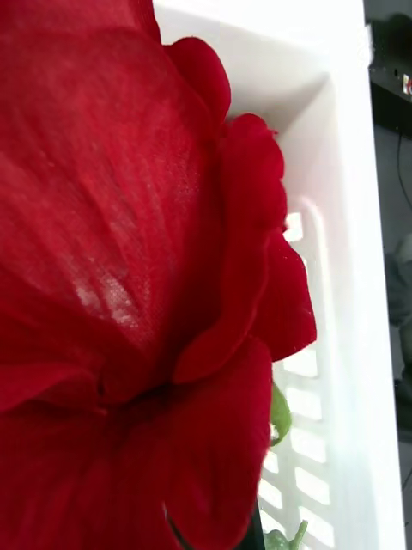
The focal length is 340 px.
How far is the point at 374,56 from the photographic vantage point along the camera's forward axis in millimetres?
1180

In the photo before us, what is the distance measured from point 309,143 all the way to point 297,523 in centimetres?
22.8

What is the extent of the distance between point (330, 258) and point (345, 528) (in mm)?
147

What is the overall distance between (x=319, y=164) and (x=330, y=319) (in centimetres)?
7.8

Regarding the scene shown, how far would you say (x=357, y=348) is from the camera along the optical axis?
0.533 feet

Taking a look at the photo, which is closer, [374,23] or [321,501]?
[321,501]

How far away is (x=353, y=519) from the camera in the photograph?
17.6 centimetres

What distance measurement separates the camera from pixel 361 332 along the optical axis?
0.160 meters

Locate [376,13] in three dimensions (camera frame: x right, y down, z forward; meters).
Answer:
(0.628, -0.945, 1.202)

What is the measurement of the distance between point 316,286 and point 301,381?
0.058 m

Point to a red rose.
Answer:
(129,284)

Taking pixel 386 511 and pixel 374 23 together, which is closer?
pixel 386 511

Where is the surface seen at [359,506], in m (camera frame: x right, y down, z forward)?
(0.081, 0.119, 0.172)

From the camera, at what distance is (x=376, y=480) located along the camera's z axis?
0.162 m

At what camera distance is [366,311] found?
0.158 meters

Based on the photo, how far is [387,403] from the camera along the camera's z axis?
163mm

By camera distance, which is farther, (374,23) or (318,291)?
(374,23)

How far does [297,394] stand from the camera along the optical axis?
0.198m

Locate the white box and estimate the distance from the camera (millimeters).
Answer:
(342, 257), 163 millimeters
